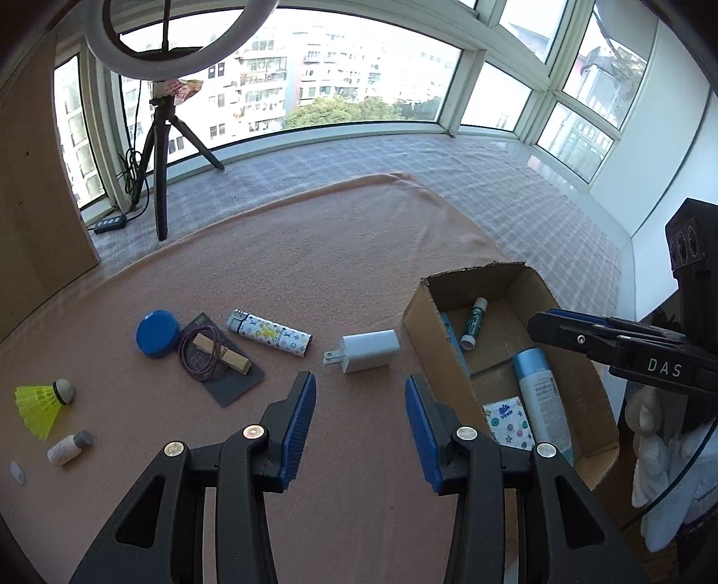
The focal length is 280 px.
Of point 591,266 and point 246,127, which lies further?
point 591,266

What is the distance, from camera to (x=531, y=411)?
226 mm

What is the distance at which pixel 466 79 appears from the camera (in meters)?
0.579

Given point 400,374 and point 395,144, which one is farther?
point 395,144

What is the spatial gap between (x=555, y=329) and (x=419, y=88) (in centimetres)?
77.8

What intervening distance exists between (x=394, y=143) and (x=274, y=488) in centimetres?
70.7

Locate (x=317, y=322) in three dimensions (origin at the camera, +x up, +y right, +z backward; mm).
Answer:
(-16, -43, -272)

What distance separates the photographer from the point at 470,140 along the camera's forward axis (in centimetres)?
77.8

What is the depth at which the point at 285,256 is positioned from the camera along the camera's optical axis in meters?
0.314

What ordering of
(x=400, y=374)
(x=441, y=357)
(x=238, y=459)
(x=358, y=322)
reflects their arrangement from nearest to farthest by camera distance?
(x=238, y=459) < (x=441, y=357) < (x=400, y=374) < (x=358, y=322)

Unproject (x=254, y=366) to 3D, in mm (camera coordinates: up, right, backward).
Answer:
(-53, -95, -231)

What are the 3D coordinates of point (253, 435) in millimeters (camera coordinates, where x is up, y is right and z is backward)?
(-39, -32, -73)

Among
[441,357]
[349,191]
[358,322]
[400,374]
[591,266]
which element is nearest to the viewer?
[441,357]

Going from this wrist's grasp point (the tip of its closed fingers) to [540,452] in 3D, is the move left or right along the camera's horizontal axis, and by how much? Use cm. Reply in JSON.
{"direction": "right", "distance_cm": 5.4}

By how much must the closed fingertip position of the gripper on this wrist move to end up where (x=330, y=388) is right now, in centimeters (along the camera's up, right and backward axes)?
(-3.8, -2.7, -10.6)

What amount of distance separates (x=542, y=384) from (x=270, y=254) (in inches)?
13.27

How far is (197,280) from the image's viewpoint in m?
0.273

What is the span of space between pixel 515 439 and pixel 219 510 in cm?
23.7

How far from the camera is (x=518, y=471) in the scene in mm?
61

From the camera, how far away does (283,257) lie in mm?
313

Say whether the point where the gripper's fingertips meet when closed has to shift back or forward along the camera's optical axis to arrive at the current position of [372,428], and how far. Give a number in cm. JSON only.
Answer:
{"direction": "forward", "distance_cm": 9.1}

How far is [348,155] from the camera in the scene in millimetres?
506

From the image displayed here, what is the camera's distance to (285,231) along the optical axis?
1.112ft

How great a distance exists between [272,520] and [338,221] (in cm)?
35.2

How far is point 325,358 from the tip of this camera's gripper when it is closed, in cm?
10.3

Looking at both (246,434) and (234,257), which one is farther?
(234,257)

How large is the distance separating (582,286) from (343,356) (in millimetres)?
499
